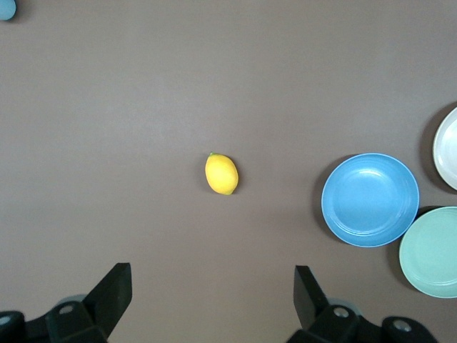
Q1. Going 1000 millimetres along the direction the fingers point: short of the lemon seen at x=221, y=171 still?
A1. no

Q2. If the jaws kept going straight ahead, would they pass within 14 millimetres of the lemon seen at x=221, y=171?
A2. no

